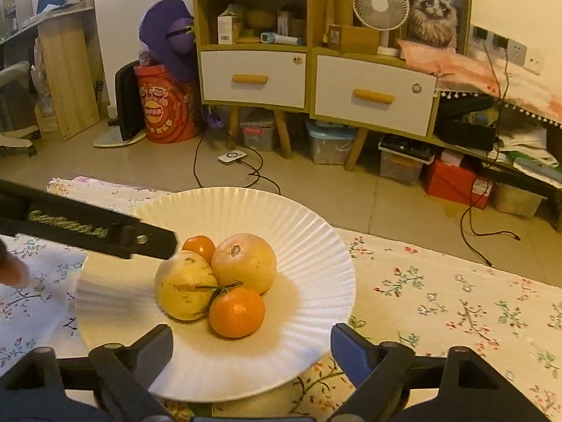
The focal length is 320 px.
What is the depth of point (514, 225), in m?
0.812
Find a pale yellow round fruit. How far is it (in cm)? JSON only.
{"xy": [185, 285], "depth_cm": 21.3}
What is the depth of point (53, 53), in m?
1.152
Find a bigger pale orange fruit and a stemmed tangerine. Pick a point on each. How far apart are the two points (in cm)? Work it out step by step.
Bigger pale orange fruit: pixel (246, 263), depth: about 23.2 cm
Stemmed tangerine: pixel (237, 311), depth: about 20.8 cm
Offset in the image plane: about 3.1 cm
Depth offset = 23.2 - 20.8 = 2.4 cm
Distance = sqrt(offset in the image plane^2 + depth offset^2) = sqrt(3.1^2 + 2.4^2) = 3.9 cm
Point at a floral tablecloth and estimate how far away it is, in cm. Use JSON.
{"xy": [471, 307], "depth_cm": 23.8}
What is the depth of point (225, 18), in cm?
83.2
